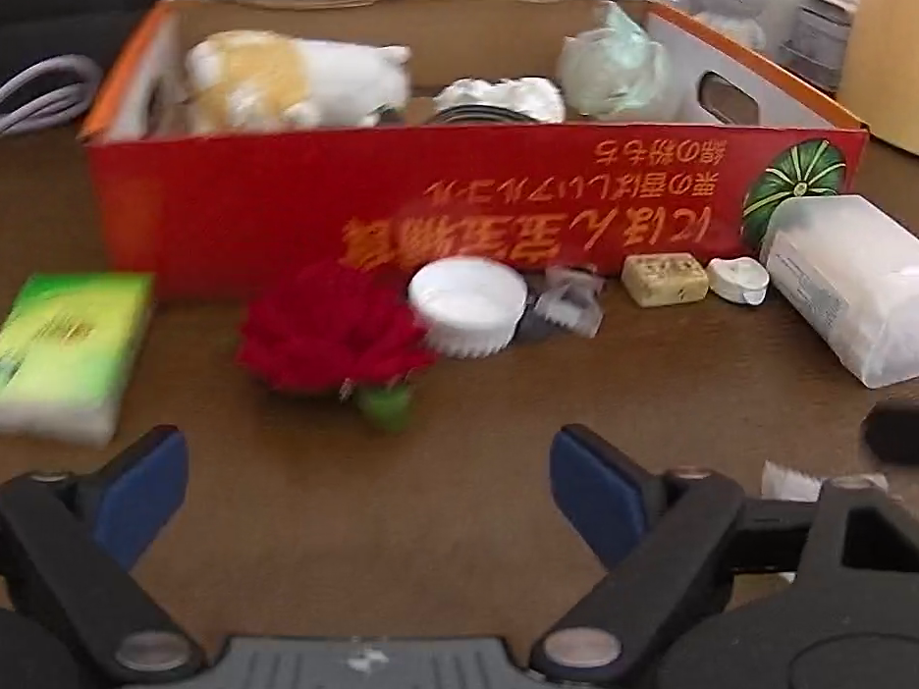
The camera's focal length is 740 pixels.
Prompt: Suppose the red rose seen at (332, 327) and the plush toy traded spots. Would the red rose seen at (332, 327) then be nearer the camera than the plush toy?
A. yes
B. no
Response: B

Prompt: If a function returns true when its first argument is nearer the camera, does `check(the red rose seen at (332, 327), the plush toy)` return true?
A. no
B. yes
Response: B

Prompt: Stitching this image onto the left end of a panorama, would the plush toy sit nearer the stitch line than the far edge?
A. no
B. yes
Response: A

